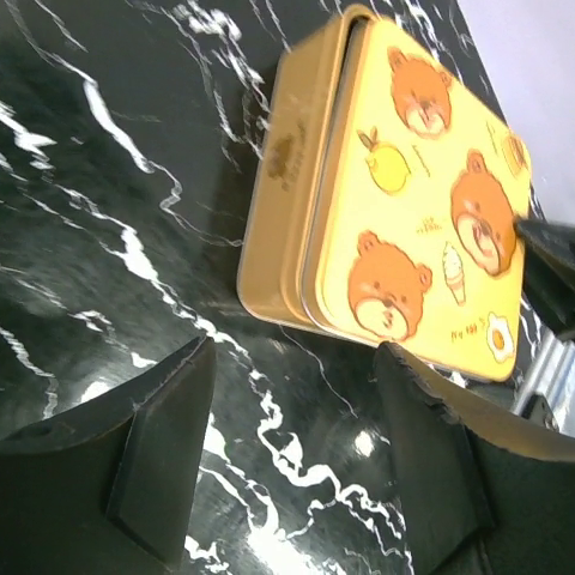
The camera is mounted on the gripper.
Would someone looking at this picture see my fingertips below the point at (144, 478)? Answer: No
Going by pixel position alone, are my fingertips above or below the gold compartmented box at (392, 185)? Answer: Below
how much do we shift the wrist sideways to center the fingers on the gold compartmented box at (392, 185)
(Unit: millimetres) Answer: 50 mm to the right
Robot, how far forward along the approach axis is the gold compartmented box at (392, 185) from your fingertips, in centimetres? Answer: About 12.7 cm
